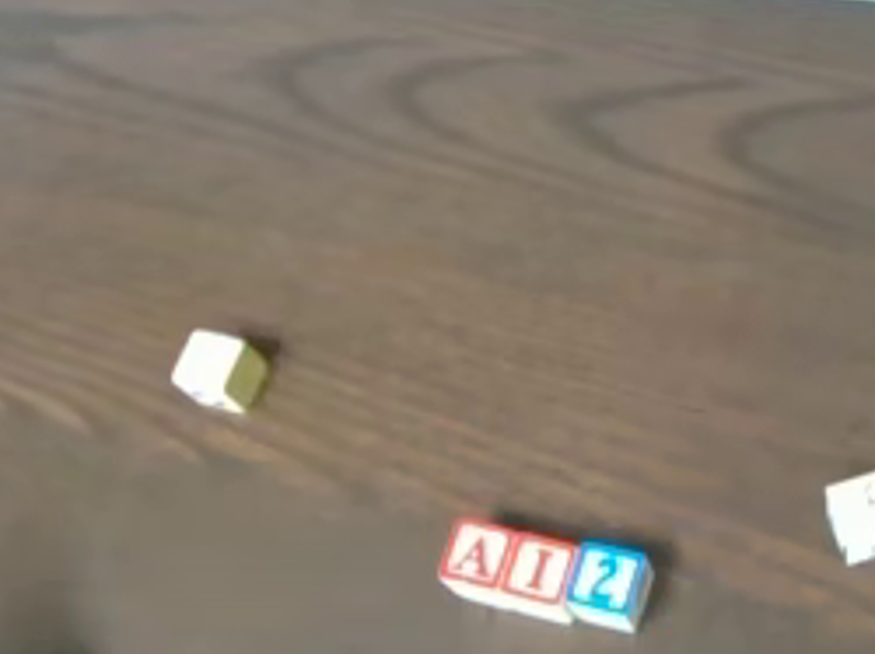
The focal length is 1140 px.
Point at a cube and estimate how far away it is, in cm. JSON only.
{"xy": [222, 365], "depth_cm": 58.6}
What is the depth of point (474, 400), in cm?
58.4
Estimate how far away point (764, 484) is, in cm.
53.6
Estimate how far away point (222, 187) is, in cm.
67.2
